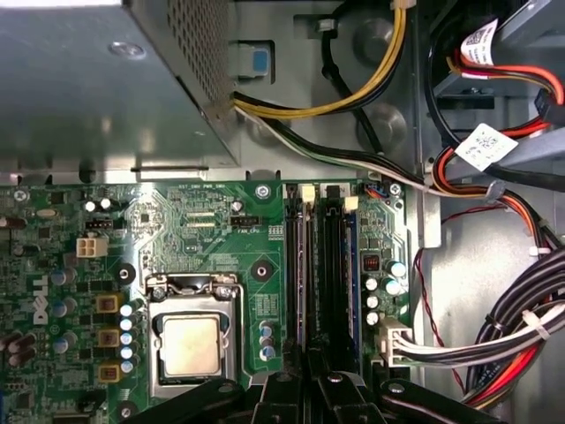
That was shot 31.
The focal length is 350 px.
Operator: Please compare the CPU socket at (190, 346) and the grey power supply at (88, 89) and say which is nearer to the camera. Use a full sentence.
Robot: Comparing how far the CPU socket at (190, 346) and the grey power supply at (88, 89) are from the camera, the nearer is the grey power supply.
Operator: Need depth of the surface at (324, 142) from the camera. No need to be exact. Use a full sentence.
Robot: The range from the camera to the surface at (324, 142) is 20 cm.
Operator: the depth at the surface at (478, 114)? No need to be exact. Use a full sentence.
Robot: From the viewpoint of this photo, the surface at (478, 114) is 20 cm away.
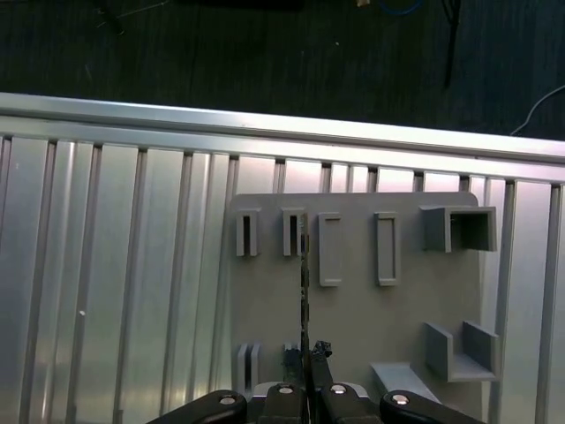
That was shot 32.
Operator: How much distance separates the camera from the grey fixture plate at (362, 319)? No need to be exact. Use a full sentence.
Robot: The grey fixture plate at (362, 319) lies at roughly 29 cm from the camera.
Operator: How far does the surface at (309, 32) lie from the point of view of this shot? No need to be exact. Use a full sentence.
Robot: The camera sees the surface at (309, 32) at a depth of 111 cm.
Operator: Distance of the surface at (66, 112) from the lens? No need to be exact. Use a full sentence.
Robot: The distance between the lens and the surface at (66, 112) is 30 cm.
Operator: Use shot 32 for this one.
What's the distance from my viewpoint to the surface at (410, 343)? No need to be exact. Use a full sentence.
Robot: The depth of the surface at (410, 343) is 29 cm.
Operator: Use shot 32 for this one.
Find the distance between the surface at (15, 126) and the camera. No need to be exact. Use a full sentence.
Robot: Along the camera's viewing axis, the surface at (15, 126) is 30 cm out.
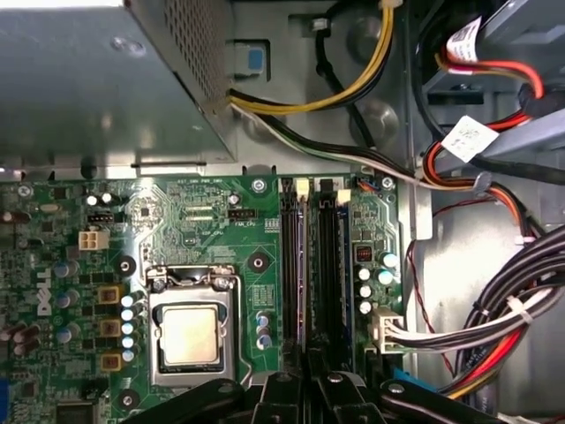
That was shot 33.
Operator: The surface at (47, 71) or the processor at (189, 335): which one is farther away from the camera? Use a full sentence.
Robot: Comparing the surface at (47, 71) with the processor at (189, 335), the object at greater depth is the processor at (189, 335).
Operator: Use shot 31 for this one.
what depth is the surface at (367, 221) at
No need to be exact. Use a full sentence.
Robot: The estimated depth of the surface at (367, 221) from the camera is 19 cm.
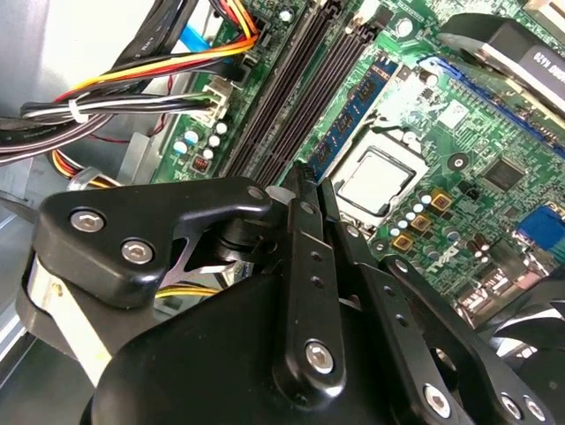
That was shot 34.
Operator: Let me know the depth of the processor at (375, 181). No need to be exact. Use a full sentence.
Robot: From the viewpoint of this photo, the processor at (375, 181) is 21 cm away.
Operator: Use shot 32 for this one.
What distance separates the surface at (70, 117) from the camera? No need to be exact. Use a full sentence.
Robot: The image puts the surface at (70, 117) at a depth of 30 cm.
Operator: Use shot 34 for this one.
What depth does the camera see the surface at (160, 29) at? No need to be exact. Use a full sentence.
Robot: From the lens, the surface at (160, 29) is about 13 cm away.
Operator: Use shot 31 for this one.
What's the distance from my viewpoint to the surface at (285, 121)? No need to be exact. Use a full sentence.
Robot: The surface at (285, 121) has a depth from the camera of 20 cm.
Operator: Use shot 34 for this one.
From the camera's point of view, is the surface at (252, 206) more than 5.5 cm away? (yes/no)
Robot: Yes
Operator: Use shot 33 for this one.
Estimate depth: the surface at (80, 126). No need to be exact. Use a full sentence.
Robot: Along the camera's viewing axis, the surface at (80, 126) is 13 cm out.
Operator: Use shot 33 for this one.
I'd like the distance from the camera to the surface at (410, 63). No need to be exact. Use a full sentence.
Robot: By my estimate, the surface at (410, 63) is 21 cm from the camera.
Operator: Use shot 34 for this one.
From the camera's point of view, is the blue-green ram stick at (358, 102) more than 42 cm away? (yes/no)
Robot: No
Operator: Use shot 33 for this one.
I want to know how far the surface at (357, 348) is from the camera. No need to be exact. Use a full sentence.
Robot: The z-distance from the camera to the surface at (357, 348) is 19 cm.
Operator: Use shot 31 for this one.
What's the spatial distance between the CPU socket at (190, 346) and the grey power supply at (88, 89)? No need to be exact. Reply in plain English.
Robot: Straight-line distance, the CPU socket at (190, 346) to the grey power supply at (88, 89): 14 cm.
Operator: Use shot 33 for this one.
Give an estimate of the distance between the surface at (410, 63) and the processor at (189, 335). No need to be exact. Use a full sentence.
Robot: The Euclidean distance from the surface at (410, 63) to the processor at (189, 335) measures 20 cm.
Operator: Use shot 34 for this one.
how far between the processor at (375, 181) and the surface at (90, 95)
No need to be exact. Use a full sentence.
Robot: The surface at (90, 95) lies at a distance from the processor at (375, 181) of about 16 cm.
